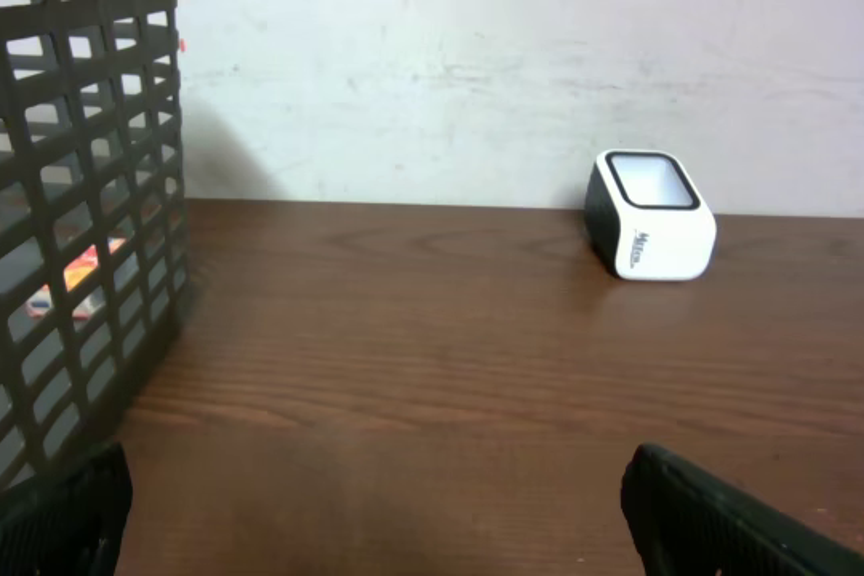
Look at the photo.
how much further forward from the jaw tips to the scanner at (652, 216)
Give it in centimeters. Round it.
36 centimeters
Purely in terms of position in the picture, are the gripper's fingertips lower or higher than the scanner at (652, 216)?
lower
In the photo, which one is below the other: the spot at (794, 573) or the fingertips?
the spot at (794, 573)
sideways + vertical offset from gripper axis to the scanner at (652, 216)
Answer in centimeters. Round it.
right by 24 centimeters / down by 7 centimeters
